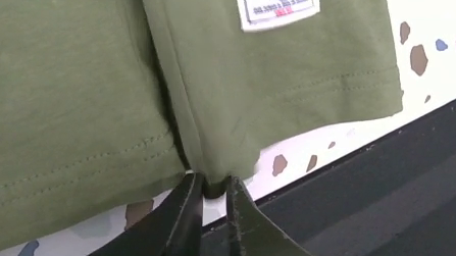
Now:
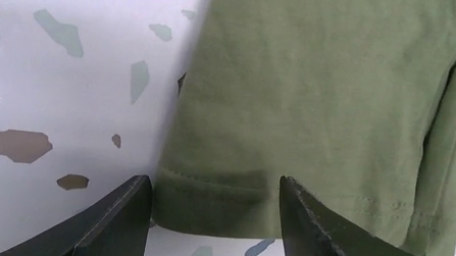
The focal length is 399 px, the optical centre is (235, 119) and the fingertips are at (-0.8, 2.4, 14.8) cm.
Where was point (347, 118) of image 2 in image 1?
[19, 78]
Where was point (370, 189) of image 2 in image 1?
[102, 141]
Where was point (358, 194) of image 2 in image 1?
[92, 153]
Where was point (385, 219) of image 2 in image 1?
[137, 167]
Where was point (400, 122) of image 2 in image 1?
[96, 49]
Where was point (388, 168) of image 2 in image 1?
[106, 109]
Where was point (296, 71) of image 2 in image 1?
out of view
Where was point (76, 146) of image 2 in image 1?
out of view
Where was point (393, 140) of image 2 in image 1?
[96, 74]
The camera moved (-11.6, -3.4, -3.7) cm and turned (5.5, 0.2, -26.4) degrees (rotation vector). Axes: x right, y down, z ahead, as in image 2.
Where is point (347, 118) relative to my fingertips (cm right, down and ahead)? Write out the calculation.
In image 1: (19, 78)
Lens distortion: small
Corrected for the turn = (19, 78) rotated by (-5.5, -0.2, 26.4) degrees = (52, 25)
Shift in x = 52 - 347 = -295 px
Pixels from centre = 52 - 235 = -183 px
Depth = (focal length × move right - pixels from centre × move ahead) / shift = (399 × (-11.6) - (-183) × (-3.7)) / (-295) = (-4628.4 - 677.1) / (-295) = -5305.5 / (-295) = 18.0 cm
Right of the camera = (x - centre x) × depth / focal length = (347 - 235) × 18.0 / 399 = 5.1 cm
Down from the camera = (y - centre y) × depth / focal length = (118 - 119) × 18.0 / 399 = 0.0 cm
From the fingertips = (right, down, depth) - fingertips = (5.1, 0.0, 18.0) - (-0.8, 2.4, 14.8) = (5.9, -2.4, 3.2) cm
Would closing now pinch that exact spot? no
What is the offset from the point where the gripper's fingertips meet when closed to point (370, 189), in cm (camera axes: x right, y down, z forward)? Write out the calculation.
In image 1: (102, 141)
Lens distortion: small
Corrected for the turn = (102, 141) rotated by (-5.5, -0.2, 26.4) degrees = (96, 116)
Shift in x = 96 - 370 = -274 px
Pixels from centre = 96 - 235 = -139 px
Depth = (focal length × move right - pixels from centre × move ahead) / shift = (399 × (-11.6) - (-139) × (-3.7)) / (-274) = (-4628.4 - 514.3) / (-274) = -5142.7 / (-274) = 18.8 cm
Right of the camera = (x - centre x) × depth / focal length = (370 - 235) × 18.8 / 399 = 6.4 cm
Down from the camera = (y - centre y) × depth / focal length = (189 - 119) × 18.8 / 399 = 3.3 cm
From the fingertips = (right, down, depth) - fingertips = (6.4, 3.3, 18.8) - (-0.8, 2.4, 14.8) = (7.2, 0.9, 4.0) cm
Would closing now pinch that exact spot? no
